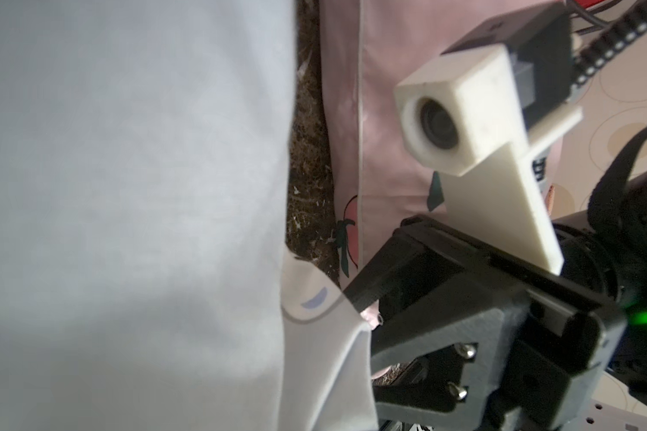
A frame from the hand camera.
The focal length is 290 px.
Query: What two moves in the plane perpendicular to the gripper's axis would put the TCP in line with the pink cloth at (386, 29)? No need to be exact. Say it as you would aloud.
Result: Forty-four millimetres right; one hundred eighteen millimetres up
